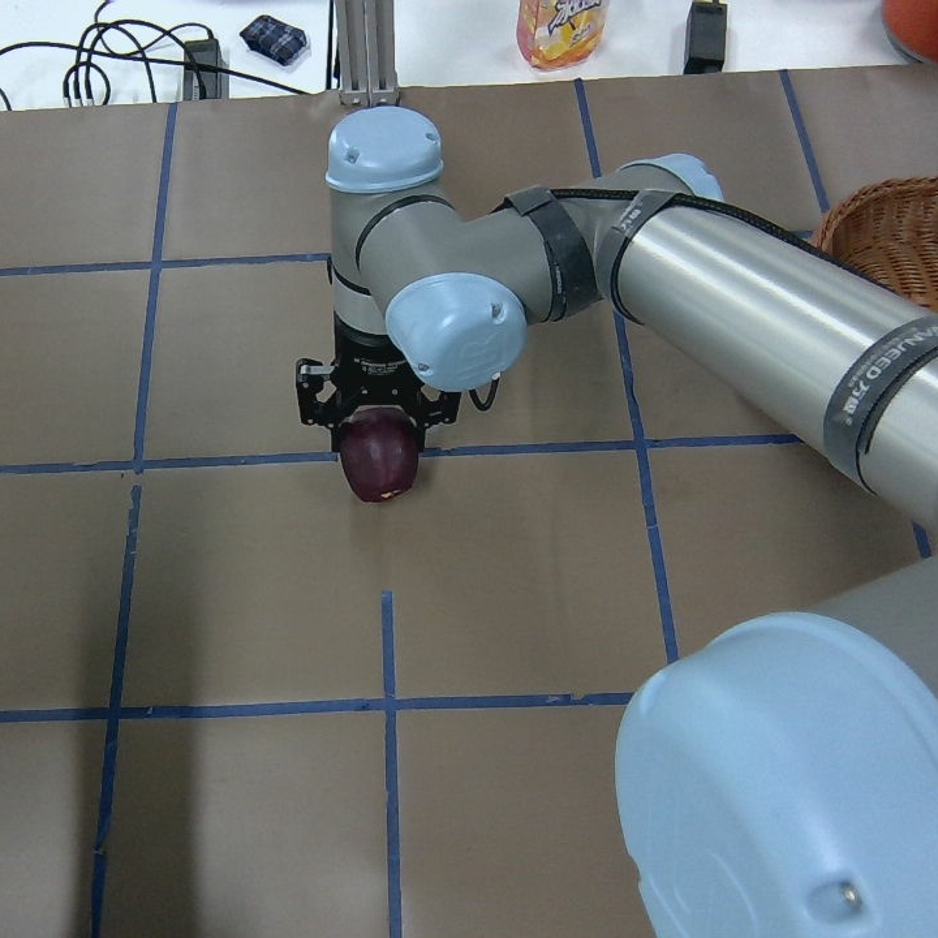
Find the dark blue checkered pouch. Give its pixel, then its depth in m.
(267, 37), 1.218 m
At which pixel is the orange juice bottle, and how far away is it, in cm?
(550, 33), 115.3 cm
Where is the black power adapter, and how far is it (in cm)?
(706, 21), 117.7 cm
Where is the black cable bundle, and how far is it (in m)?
(103, 34), 1.201 m
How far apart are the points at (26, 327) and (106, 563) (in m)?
0.291
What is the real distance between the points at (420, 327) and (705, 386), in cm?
47.3
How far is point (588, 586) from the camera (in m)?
0.823
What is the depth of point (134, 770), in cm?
77.4
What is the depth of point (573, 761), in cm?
76.1
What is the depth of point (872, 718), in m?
0.218
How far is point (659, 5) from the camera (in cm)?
122.2
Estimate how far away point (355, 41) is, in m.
0.986
